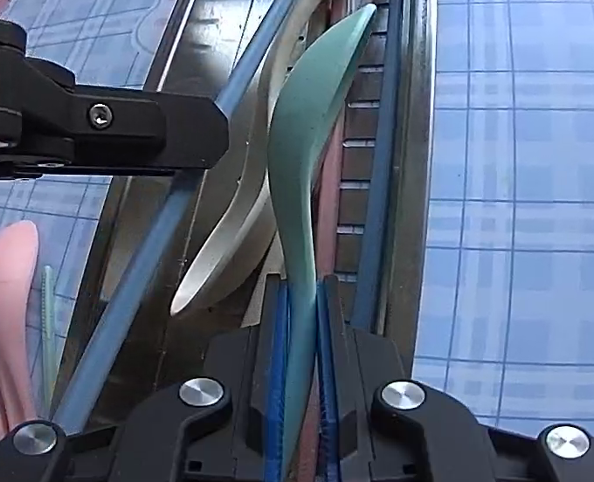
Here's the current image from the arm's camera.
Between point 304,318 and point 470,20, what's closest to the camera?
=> point 304,318
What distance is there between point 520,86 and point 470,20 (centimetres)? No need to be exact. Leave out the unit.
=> 4
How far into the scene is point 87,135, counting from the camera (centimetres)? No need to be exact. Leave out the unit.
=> 10
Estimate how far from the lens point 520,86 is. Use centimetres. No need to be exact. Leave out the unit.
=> 17
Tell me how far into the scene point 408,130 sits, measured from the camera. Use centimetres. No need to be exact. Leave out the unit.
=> 13
